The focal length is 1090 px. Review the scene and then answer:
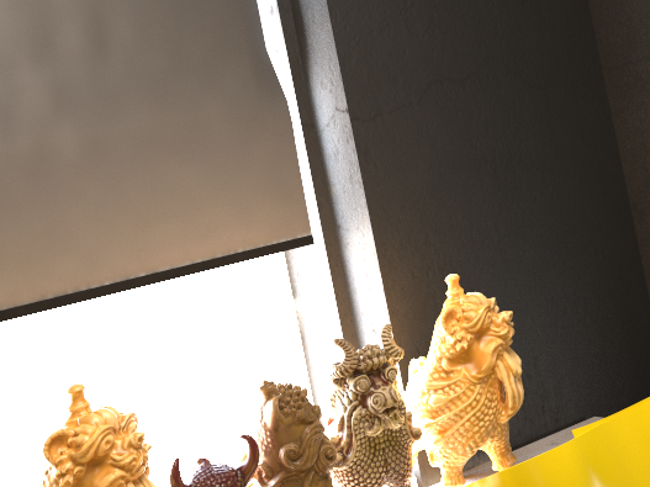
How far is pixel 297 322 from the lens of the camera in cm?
378

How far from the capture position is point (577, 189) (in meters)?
3.79

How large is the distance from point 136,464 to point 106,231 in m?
0.91

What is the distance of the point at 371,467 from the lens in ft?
9.43

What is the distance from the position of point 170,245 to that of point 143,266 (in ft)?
0.34

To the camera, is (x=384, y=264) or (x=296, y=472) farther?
(x=384, y=264)

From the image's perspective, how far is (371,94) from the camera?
11.0ft

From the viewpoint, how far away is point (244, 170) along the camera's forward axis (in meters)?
3.38

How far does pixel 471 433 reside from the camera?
2.96 m

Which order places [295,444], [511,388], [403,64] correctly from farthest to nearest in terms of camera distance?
[403,64] → [511,388] → [295,444]

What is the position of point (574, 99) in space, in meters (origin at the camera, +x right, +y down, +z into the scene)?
(0.88, -0.51, 3.80)

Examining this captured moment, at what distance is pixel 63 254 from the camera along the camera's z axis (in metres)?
3.09

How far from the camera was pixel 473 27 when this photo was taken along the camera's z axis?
3583 mm

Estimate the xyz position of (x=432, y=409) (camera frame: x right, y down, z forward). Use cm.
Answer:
(29, 44, 297)

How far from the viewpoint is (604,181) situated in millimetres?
3857

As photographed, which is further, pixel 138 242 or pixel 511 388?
pixel 138 242

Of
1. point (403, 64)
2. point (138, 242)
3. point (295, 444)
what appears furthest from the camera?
point (403, 64)

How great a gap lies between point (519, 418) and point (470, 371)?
76 centimetres

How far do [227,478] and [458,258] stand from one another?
1.24 m

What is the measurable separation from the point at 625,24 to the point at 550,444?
1.45 m

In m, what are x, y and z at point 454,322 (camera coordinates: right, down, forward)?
(0.35, 0.21, 2.95)

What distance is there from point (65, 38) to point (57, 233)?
56 cm

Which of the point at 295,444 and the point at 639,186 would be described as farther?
the point at 639,186
